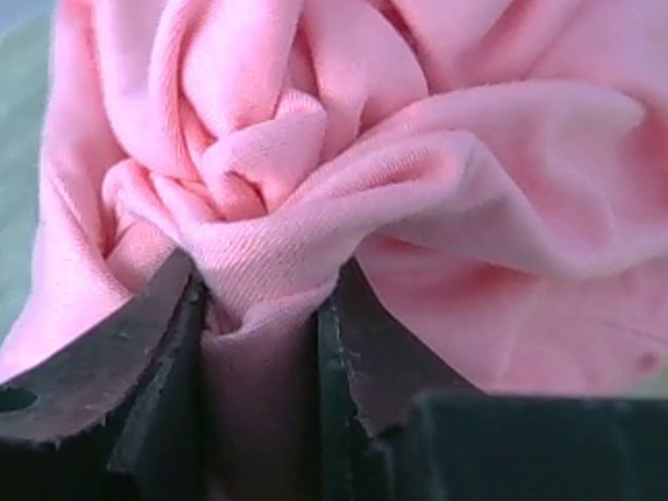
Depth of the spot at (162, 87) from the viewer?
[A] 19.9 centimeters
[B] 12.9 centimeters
B

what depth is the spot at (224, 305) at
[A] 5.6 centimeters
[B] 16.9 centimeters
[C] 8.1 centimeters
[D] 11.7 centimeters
D

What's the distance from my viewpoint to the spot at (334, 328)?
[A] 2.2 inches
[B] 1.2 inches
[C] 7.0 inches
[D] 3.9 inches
D

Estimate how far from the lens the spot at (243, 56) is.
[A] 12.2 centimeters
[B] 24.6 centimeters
A

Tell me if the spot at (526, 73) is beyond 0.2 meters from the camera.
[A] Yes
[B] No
B

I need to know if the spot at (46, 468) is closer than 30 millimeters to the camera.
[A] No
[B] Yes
A

